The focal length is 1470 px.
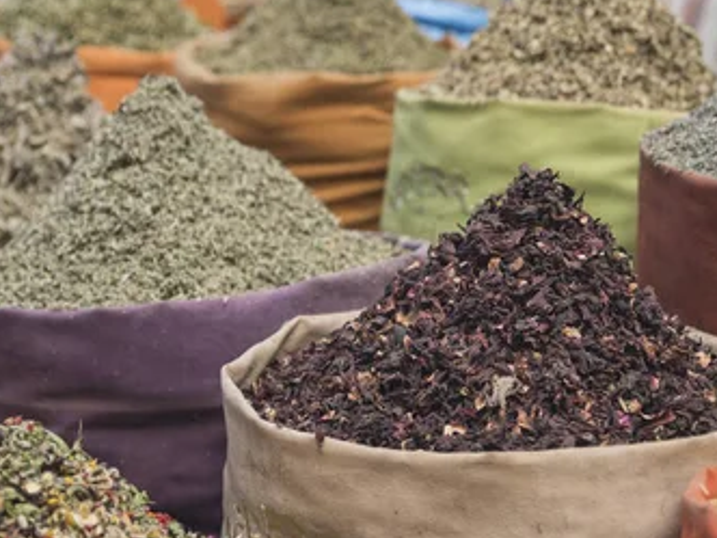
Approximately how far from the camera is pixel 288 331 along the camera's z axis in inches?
64.8

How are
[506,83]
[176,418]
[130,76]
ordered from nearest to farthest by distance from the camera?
[176,418] < [506,83] < [130,76]

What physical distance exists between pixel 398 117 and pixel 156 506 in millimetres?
798

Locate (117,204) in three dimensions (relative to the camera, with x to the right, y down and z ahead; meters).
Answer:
(-0.30, -0.08, 1.85)

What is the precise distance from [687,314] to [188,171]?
65 centimetres

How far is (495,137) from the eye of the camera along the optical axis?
2128mm

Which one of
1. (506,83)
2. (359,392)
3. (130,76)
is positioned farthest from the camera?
(130,76)

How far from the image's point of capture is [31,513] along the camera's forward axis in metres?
1.28

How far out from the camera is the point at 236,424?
57.7 inches

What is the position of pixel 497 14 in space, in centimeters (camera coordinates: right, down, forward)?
(22, -40, 234)

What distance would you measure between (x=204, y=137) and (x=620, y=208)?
1.97ft

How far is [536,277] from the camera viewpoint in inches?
56.8

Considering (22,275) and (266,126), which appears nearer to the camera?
(22,275)

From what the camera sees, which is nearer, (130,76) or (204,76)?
(204,76)

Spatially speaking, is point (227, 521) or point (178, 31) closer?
point (227, 521)

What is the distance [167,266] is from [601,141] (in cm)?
67

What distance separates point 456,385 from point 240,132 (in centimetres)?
119

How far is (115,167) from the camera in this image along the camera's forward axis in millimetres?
1913

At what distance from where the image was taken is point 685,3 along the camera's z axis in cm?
395

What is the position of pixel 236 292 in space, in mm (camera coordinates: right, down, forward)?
(-147, 29, 1769)

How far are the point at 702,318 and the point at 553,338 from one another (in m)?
0.38

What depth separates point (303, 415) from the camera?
4.71 ft

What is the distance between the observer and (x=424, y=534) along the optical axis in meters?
1.32
